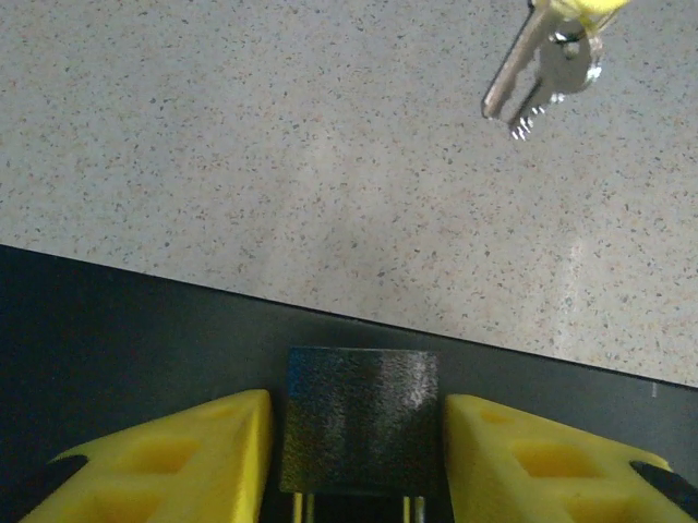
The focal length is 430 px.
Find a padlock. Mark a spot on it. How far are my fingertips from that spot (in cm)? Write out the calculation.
Where the fingertips would meet: at (354, 416), depth ≈ 9.3 cm
Padlock: at (360, 426), depth ≈ 8.3 cm
Ahead = object depth - fingertip depth = 8.3 - 9.3 = -1.0 cm
Right of the fingertips ≈ 0.1 cm
Down from the fingertips ≈ -0.2 cm
Distance = √(ahead² + right² + down²) = √((-1.0)² + 0.1² + (-0.2)²) = 1.0 cm
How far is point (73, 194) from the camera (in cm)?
28.7
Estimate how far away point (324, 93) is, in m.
0.313
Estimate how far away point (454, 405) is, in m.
0.084
